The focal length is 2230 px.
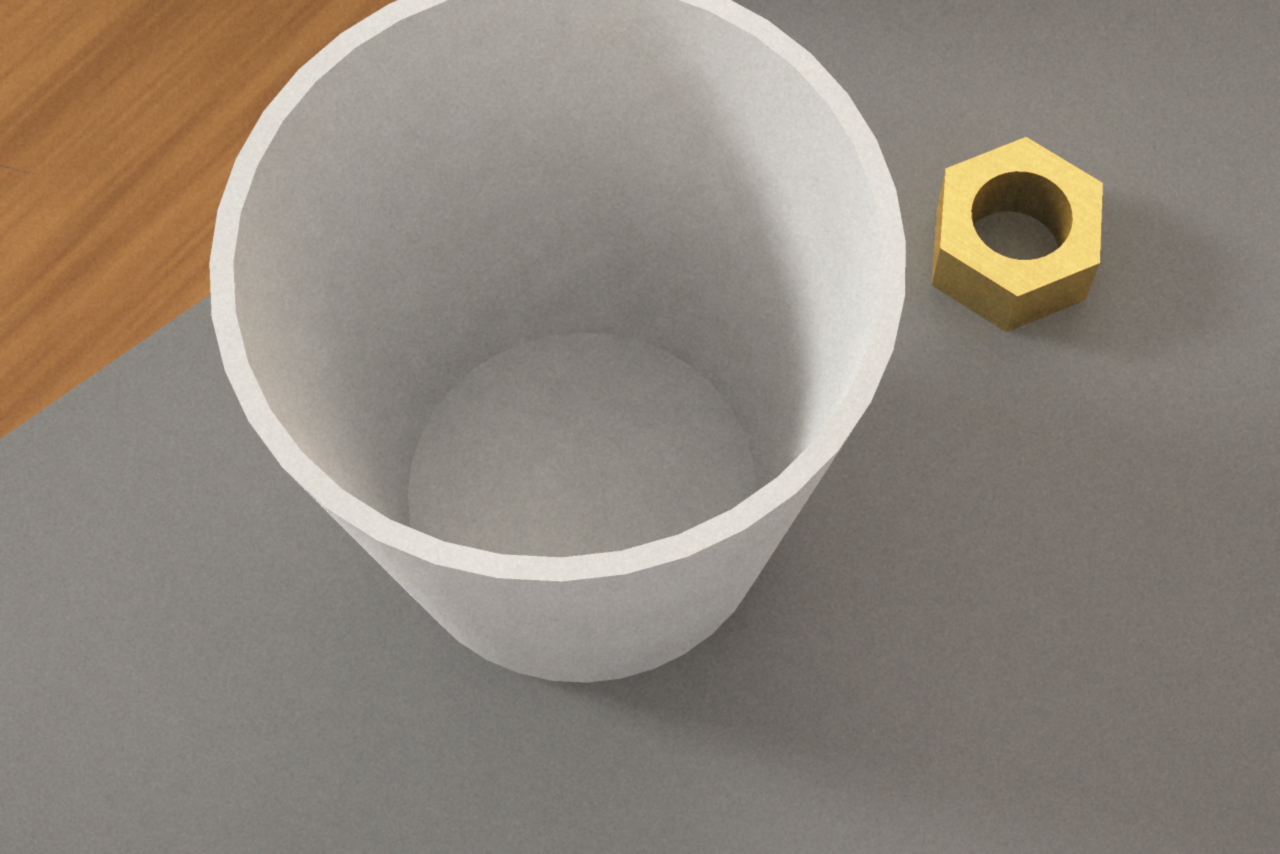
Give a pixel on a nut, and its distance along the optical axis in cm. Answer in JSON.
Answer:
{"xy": [1036, 196], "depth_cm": 37.1}

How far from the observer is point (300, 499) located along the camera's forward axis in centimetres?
35.9

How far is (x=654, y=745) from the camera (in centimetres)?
34.2

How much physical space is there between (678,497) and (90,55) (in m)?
0.135

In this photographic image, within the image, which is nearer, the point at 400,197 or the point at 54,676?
the point at 400,197

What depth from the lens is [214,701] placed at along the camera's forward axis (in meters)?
0.346

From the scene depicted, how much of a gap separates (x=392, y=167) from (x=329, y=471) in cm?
4.7

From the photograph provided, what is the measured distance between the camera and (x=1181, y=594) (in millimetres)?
350

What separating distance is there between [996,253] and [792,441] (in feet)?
0.186

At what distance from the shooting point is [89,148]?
38.6 cm

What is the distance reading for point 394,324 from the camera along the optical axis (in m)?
0.337

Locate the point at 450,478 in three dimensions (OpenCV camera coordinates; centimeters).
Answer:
(-3.0, 0.8, 35.5)

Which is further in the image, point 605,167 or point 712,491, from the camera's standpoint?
point 712,491

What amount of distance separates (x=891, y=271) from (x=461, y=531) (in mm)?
101

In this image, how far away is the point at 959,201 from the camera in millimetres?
363

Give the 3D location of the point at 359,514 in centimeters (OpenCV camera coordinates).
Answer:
(-3.4, 1.0, 26.7)

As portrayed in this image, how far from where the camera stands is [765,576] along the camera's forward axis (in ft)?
1.156

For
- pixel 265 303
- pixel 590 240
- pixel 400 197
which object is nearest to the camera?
pixel 265 303
